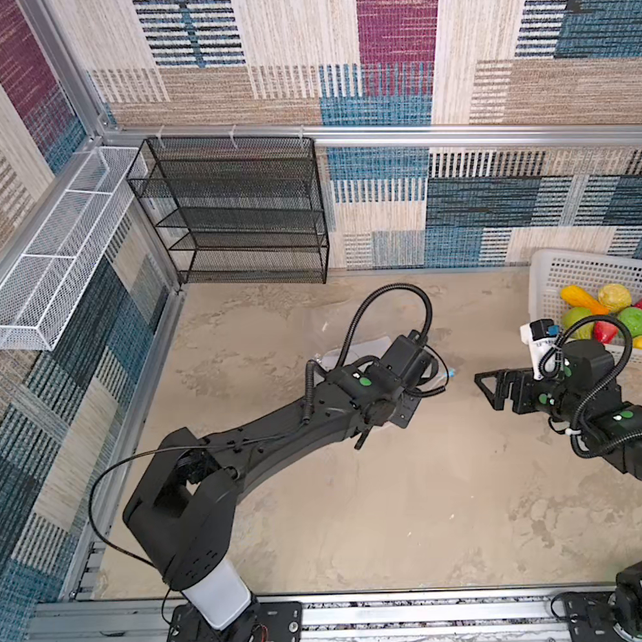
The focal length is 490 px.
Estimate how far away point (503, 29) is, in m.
0.825
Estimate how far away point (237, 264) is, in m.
1.237
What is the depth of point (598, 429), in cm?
63.3
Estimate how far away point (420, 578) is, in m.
0.798
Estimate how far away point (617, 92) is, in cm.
92.2
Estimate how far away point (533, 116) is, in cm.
95.7
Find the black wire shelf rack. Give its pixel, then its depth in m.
(227, 209), 1.115 m
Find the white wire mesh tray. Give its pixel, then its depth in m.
(35, 303), 0.719 m
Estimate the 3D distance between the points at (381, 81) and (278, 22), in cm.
19.6
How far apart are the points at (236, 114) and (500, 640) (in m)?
1.009
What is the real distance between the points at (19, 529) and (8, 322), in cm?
32.3
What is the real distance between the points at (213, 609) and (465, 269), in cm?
92.1
